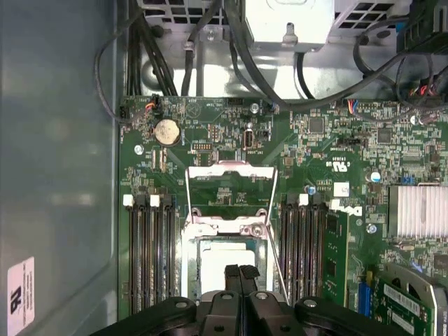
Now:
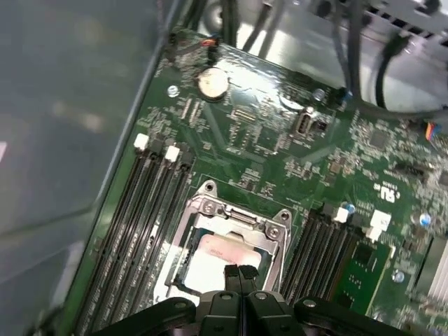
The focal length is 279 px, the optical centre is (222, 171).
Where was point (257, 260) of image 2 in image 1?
[252, 256]
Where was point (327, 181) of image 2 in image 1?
[286, 174]
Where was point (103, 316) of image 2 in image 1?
out of view
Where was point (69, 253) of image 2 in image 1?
[107, 303]
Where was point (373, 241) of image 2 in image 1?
[335, 211]
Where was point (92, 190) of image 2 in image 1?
[105, 250]
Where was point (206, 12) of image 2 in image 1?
[143, 73]
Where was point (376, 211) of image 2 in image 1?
[335, 183]
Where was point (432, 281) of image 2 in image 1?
[397, 223]
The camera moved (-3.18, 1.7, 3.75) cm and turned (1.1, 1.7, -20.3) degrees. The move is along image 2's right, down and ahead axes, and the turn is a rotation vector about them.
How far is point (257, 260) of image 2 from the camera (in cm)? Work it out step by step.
In image 1: (252, 256)
Lens distortion: small
With the camera's turn undone = (252, 256) rotated by (-1.1, -1.7, 20.3) degrees = (212, 265)
Shift in x = 212 − 257 = -45 px
Pixels from centre = 212 − 222 = -10 px
Depth = (focal length × move right − pixels from centre × move ahead) ÷ shift = (279 × (-3.18) − (-10) × 3.75) ÷ (-45) = (-887.22 − (-37.5)) ÷ (-45) = -849.72 ÷ (-45) = 18.9 cm
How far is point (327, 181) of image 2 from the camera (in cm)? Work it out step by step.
In image 1: (286, 174)
Lens distortion: small
With the camera's turn undone = (286, 174) rotated by (-1.1, -1.7, 20.3) degrees = (272, 200)
Shift in x = 272 − 327 = -55 px
Pixels from centre = 272 − 222 = 50 px
Depth = (focal length × move right − pixels from centre × move ahead) ÷ shift = (279 × (-3.18) − 50 × 3.75) ÷ (-55) = (-887.22 − 187.5) ÷ (-55) = -1074.72 ÷ (-55) = 19.5 cm
